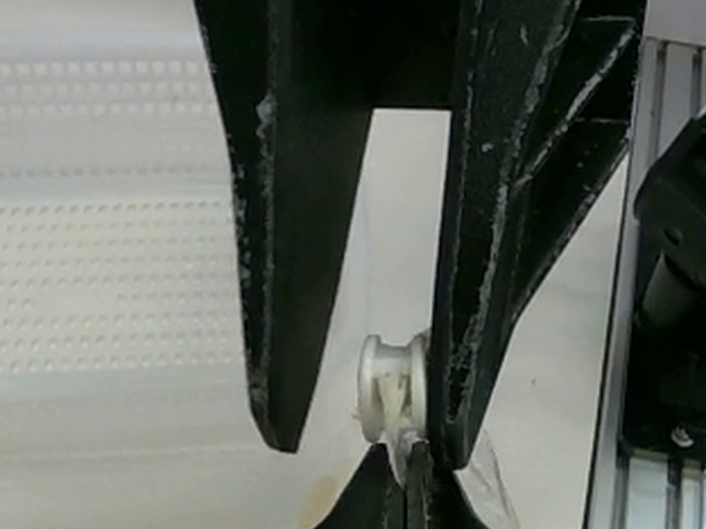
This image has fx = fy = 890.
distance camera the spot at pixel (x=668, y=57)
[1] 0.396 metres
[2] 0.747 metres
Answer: [2] 0.747 metres
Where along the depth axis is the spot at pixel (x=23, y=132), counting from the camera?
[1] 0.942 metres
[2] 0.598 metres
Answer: [2] 0.598 metres
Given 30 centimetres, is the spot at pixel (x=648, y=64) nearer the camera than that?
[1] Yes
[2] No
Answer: [2] No
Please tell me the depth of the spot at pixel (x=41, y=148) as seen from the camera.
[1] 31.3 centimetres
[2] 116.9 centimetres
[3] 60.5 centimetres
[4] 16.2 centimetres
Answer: [3] 60.5 centimetres
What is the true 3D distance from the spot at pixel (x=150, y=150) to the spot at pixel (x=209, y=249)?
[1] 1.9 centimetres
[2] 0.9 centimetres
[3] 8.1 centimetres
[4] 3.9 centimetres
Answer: [3] 8.1 centimetres
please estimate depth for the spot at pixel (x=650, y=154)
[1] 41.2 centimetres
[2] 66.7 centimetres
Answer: [2] 66.7 centimetres
